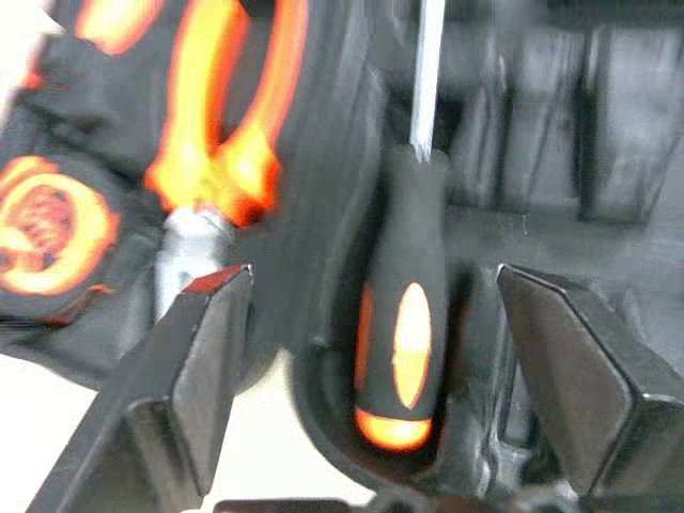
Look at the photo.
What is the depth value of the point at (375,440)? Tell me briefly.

The depth at the point at (375,440) is 4.3 inches.

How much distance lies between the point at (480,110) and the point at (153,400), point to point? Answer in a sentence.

A string stretched from the point at (480,110) to the point at (153,400) would measure 4.7 inches.

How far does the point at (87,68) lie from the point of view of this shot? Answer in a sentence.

The distance between the lens and the point at (87,68) is 6.4 inches.

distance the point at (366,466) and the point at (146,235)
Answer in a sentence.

The actual distance between the point at (366,466) and the point at (146,235) is close to 4.0 inches.

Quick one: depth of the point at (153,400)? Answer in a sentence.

The z-distance from the camera to the point at (153,400) is 2.4 inches.

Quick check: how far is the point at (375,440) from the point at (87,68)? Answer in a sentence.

The straight-line distance between the point at (375,440) and the point at (87,68) is 6.9 inches.

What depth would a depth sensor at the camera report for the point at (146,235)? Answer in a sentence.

The z-distance from the camera to the point at (146,235) is 5.6 inches.

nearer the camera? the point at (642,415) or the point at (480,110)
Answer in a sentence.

Of the point at (642,415) and the point at (480,110), the lower depth value goes to the point at (642,415).

